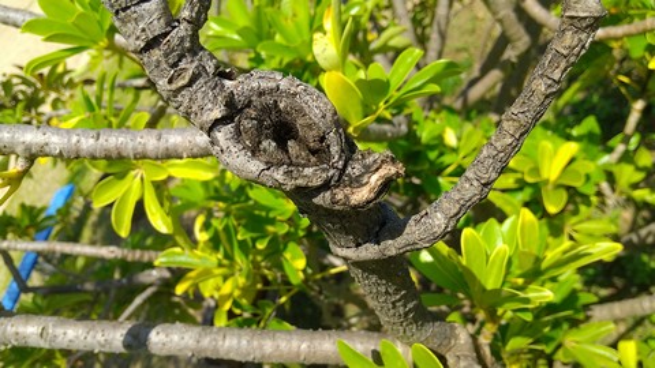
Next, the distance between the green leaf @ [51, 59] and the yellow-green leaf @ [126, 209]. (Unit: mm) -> Approx. 129 mm
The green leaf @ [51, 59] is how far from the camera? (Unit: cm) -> Approx. 67 cm
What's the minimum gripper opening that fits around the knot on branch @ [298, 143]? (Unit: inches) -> Approx. 2 in
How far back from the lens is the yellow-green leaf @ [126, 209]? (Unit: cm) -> Approx. 65 cm
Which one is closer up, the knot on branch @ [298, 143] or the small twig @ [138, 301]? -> The knot on branch
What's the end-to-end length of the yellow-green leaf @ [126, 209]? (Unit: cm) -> Approx. 4 cm
